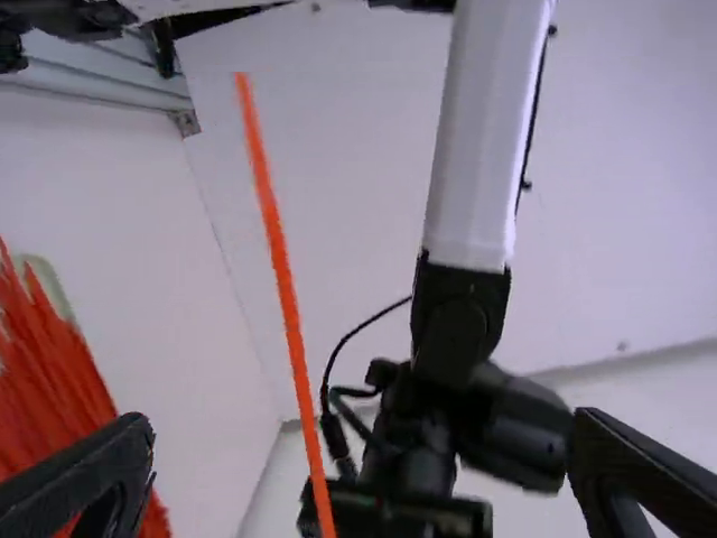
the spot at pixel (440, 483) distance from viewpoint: 24.5 centimetres
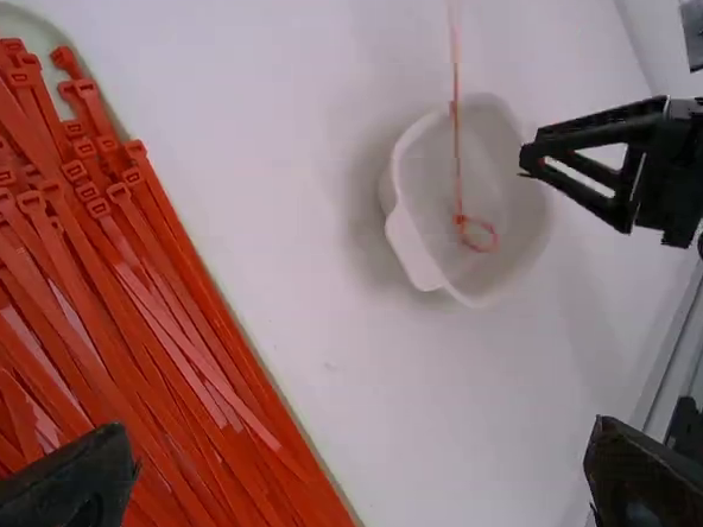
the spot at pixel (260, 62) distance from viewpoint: 31.4 centimetres
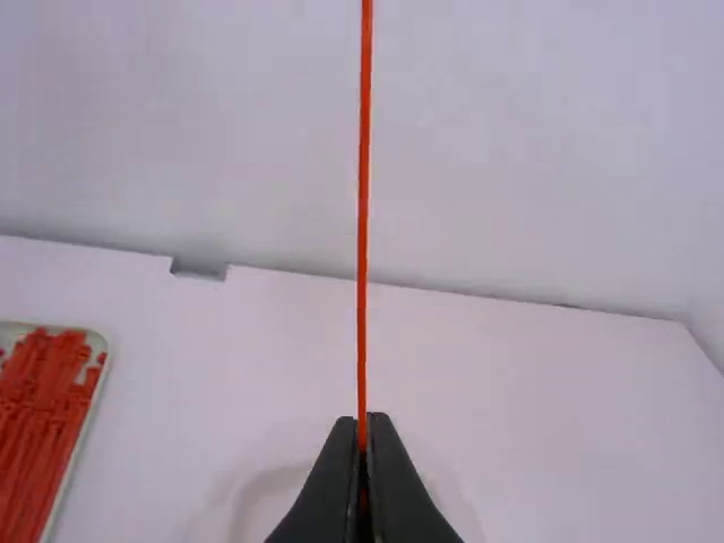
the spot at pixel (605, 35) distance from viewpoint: 45.0 centimetres
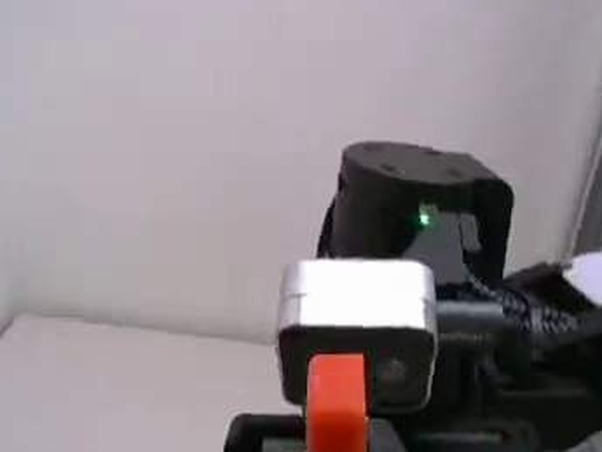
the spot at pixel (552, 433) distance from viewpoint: 27.3 centimetres
